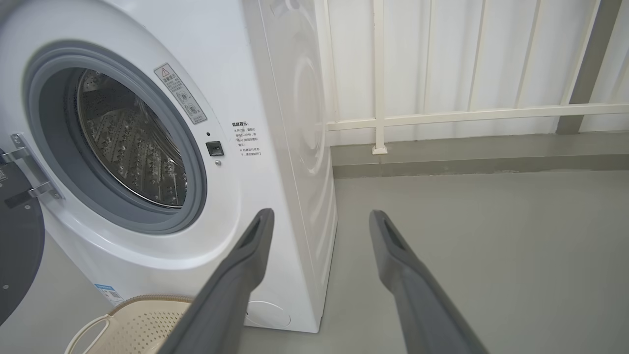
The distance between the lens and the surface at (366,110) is 111.6 cm.
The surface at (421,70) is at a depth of 100.5 cm.
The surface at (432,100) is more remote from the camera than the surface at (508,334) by 58.1 cm.
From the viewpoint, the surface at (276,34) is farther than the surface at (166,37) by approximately 5.6 cm.
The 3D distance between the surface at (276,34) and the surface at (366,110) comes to 86.4 cm.
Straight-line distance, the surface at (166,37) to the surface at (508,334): 75.2 cm.
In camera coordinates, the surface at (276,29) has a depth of 31.1 cm.
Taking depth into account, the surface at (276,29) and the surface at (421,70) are 89.7 cm apart.
